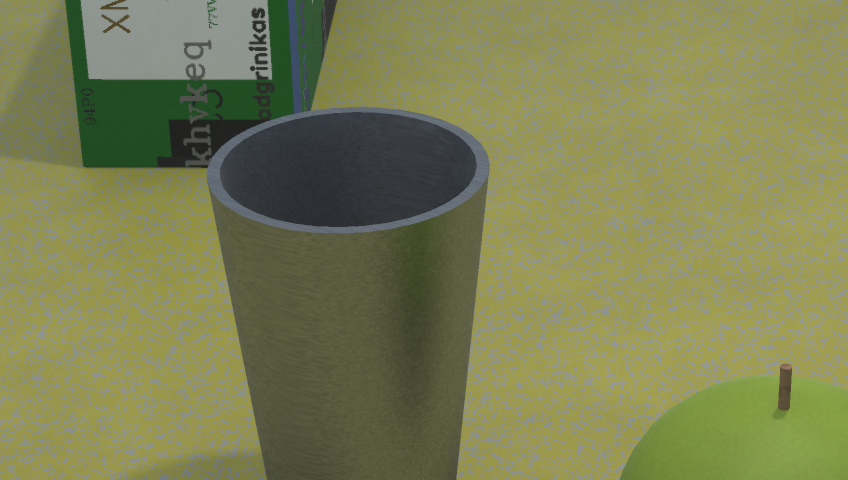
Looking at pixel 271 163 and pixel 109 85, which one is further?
pixel 109 85

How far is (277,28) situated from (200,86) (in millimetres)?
33

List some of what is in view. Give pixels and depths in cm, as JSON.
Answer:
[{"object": "cup", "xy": [356, 295], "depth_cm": 50.8}]

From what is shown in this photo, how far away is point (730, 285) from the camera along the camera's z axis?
0.662m

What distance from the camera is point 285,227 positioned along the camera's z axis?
501 millimetres

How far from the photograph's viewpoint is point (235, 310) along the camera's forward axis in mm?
534

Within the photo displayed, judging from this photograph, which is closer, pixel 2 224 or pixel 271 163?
pixel 271 163

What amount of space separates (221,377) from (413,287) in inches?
5.01

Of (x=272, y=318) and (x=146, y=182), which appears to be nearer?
(x=272, y=318)

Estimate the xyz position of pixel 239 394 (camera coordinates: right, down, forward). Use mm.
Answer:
(-50, 42, 615)

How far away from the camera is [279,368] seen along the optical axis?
526mm

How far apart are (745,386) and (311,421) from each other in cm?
10.5

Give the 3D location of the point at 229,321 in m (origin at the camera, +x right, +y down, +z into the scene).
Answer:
(-0.056, 0.023, 0.650)

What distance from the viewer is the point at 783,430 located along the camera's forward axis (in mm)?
473

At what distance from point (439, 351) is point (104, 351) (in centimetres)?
14.5

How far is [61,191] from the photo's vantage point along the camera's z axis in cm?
72.6

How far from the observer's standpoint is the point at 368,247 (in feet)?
1.643

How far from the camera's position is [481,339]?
0.638m
